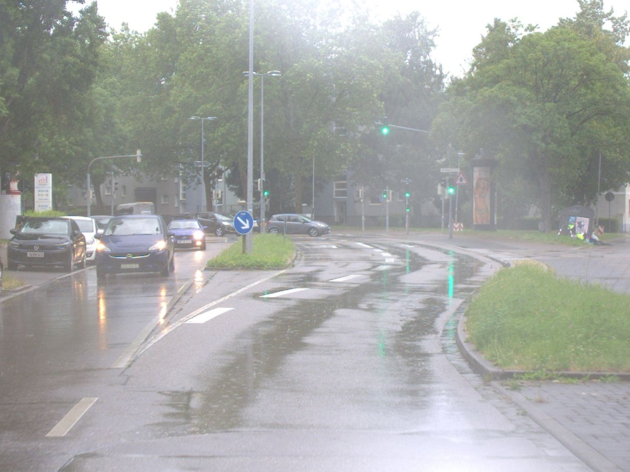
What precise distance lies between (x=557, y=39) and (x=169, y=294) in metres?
42.9

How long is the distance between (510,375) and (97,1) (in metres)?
49.7

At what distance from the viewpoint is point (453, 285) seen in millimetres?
78026

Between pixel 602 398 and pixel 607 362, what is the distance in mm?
1740

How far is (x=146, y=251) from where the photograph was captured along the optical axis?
3412 cm

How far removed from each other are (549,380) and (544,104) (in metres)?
58.9

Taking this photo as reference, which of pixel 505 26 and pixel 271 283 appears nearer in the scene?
pixel 271 283

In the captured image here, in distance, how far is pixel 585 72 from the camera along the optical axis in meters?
72.8

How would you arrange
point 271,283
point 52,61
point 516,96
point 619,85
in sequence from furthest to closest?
point 619,85
point 516,96
point 52,61
point 271,283

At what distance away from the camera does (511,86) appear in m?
71.3

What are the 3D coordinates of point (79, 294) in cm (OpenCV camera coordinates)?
(-627, 156, 3909)

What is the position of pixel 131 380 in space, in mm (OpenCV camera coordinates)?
(-1629, 1270, 12995)

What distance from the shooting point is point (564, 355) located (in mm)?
13703

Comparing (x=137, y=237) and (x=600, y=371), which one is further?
(x=137, y=237)

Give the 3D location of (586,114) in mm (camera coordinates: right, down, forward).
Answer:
(13520, -6037, 73366)

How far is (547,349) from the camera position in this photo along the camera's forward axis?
13827mm

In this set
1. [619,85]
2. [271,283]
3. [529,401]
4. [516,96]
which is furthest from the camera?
[619,85]

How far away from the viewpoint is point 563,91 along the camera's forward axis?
2833 inches

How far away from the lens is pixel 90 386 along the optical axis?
12.6 metres

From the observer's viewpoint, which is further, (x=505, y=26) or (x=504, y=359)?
(x=505, y=26)

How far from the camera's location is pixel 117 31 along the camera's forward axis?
60.0 metres

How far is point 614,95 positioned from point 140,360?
62.8 meters

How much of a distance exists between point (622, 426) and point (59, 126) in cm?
4958
